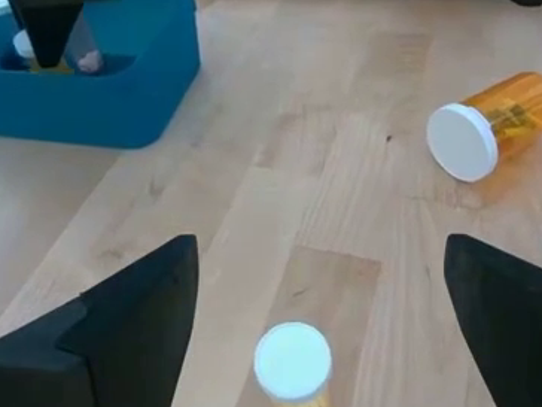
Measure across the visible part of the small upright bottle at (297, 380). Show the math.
Physical size ≈ 2.4 cm
Edges: (256, 380), (329, 380)
Size in the image = 329 − 256 = 73 px
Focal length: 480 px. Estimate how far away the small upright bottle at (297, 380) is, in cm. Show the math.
Depth = focal length × physical size ÷ size in the image = 480 × 2.4 ÷ 73 = 15.8 cm
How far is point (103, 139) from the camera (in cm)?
33.1
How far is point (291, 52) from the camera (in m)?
0.39
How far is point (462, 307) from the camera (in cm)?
9.9
